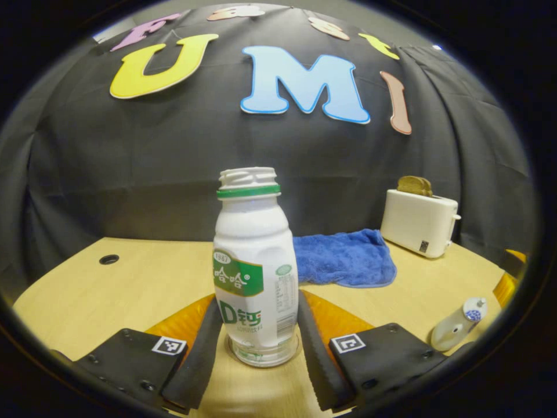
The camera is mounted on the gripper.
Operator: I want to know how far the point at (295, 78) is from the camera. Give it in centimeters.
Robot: 38.2
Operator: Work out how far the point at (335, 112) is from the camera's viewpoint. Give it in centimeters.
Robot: 43.1
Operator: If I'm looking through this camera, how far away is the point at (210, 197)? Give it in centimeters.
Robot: 41.8
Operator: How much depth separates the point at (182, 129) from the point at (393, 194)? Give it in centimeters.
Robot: 14.6
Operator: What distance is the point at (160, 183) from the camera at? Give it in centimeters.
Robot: 37.8
